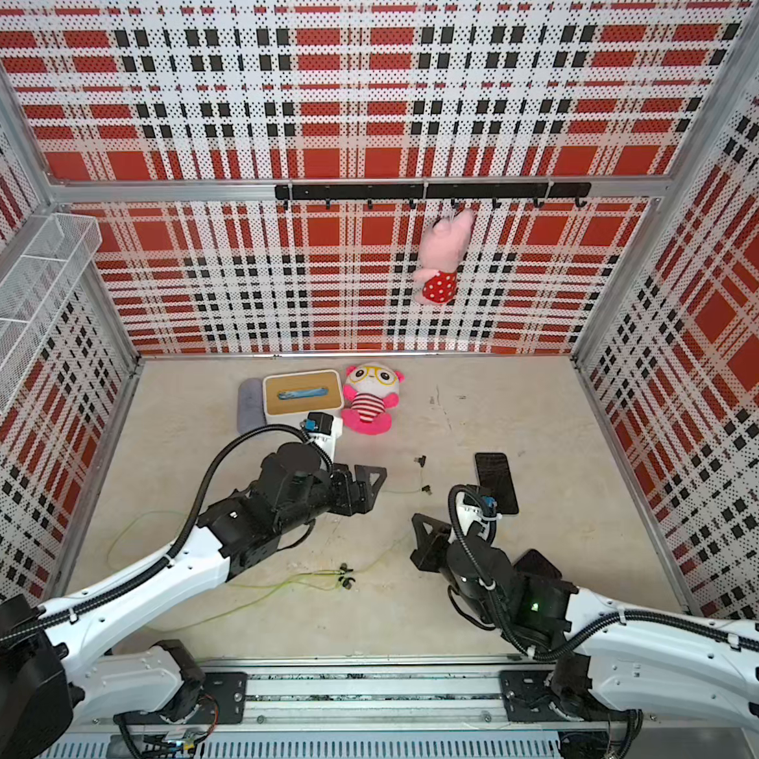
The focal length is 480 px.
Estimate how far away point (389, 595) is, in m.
0.861
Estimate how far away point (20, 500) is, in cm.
85.0
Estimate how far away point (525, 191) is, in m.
0.905
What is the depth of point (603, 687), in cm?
60.7
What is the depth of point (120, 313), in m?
1.160
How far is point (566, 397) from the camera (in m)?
1.151
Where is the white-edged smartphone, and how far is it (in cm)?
(488, 464), 99.4 cm
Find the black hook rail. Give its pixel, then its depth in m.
(324, 192), 0.901 m
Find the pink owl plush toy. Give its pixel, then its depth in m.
(372, 389), 1.084 m
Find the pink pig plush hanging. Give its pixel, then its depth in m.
(444, 242), 0.927 m
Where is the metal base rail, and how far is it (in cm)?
(255, 714), 73.9 cm
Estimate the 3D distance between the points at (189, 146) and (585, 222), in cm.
80.1
